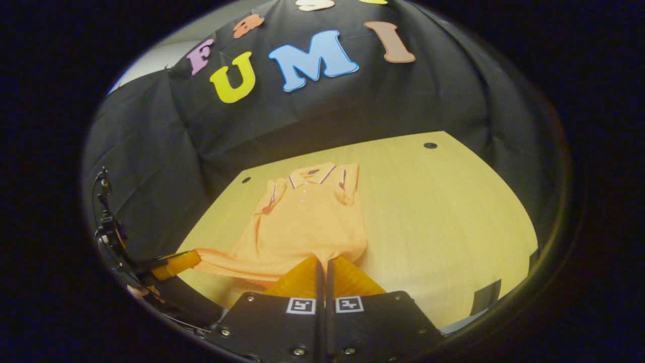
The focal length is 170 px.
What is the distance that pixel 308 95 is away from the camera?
23.14 inches

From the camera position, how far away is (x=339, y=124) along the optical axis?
0.654 m

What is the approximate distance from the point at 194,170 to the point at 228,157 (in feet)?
0.948

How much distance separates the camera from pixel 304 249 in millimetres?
308

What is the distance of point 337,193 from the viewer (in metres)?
0.399

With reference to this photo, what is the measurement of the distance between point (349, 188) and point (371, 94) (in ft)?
1.547

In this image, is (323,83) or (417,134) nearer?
(323,83)

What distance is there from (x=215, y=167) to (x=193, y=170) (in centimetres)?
17.0

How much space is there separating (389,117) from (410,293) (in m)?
0.689

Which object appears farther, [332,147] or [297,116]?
[332,147]

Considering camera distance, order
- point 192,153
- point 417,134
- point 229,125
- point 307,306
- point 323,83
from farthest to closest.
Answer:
point 192,153 → point 229,125 → point 417,134 → point 323,83 → point 307,306

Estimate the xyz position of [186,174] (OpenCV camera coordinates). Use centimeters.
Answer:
(-91.5, -8.8, 77.9)

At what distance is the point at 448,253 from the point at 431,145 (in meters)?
0.472

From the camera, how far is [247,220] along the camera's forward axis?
451 millimetres

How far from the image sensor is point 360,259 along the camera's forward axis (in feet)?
0.848

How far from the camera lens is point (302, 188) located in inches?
19.86

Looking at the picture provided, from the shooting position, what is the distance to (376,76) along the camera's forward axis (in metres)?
0.483

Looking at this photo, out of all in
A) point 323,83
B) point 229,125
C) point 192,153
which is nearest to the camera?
point 323,83

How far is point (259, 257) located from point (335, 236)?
0.588ft

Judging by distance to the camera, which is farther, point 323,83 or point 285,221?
point 323,83

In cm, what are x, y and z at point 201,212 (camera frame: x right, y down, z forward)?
(-88.1, 21.6, 91.0)

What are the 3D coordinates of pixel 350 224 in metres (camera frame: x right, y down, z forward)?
(0.060, 0.095, 0.334)

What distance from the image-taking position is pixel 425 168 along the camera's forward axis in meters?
0.408
